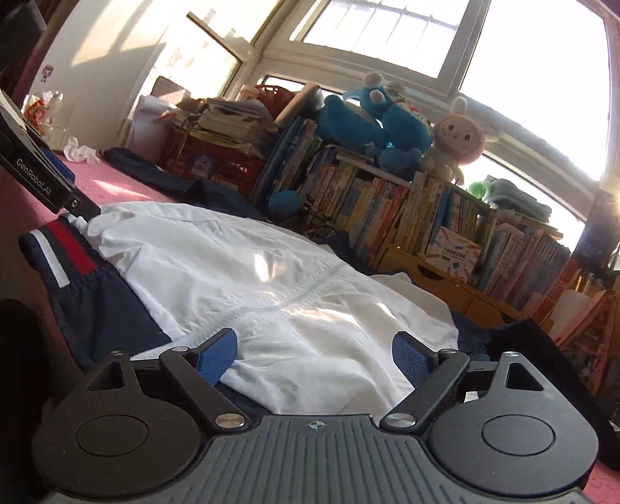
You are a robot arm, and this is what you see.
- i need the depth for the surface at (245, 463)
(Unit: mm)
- 45 millimeters, roughly.
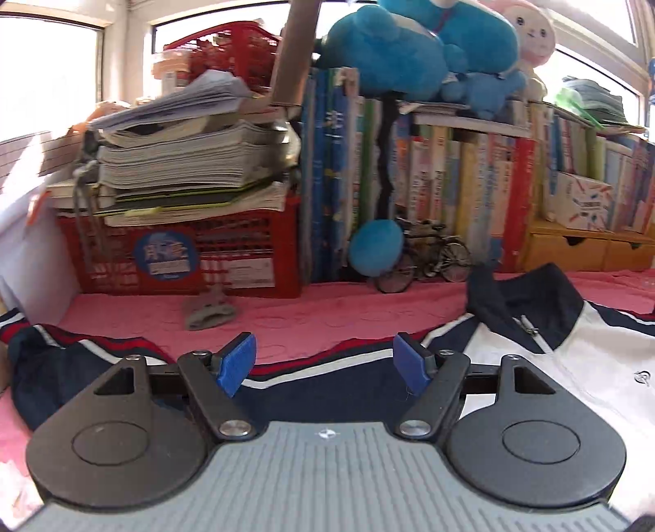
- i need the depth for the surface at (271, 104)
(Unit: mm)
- 318 millimeters, roughly.
